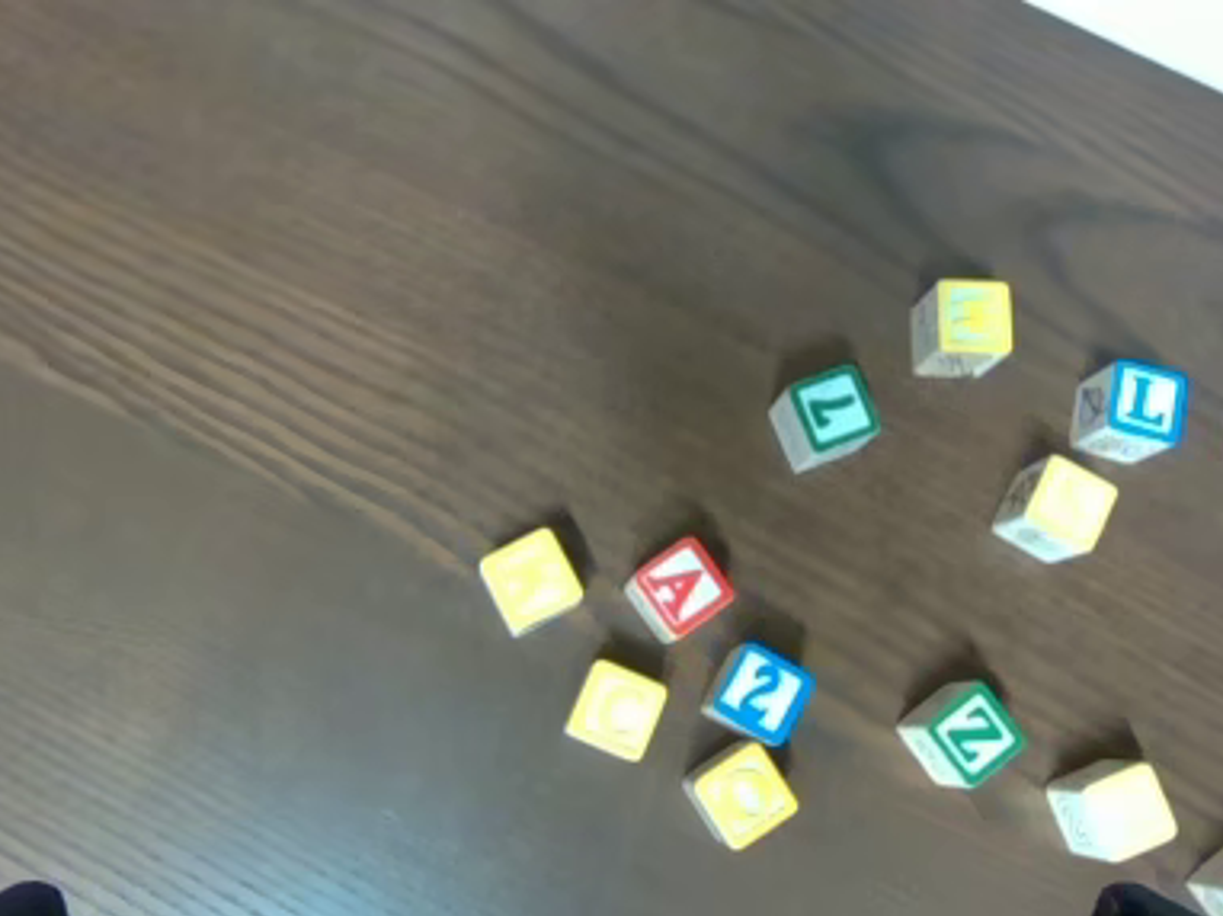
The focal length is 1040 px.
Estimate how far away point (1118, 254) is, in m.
0.46
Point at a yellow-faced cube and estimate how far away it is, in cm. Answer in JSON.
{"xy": [619, 703], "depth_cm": 38.7}
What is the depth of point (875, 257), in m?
0.45
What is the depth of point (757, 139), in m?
0.46
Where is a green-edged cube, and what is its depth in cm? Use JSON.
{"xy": [962, 735], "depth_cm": 39.3}
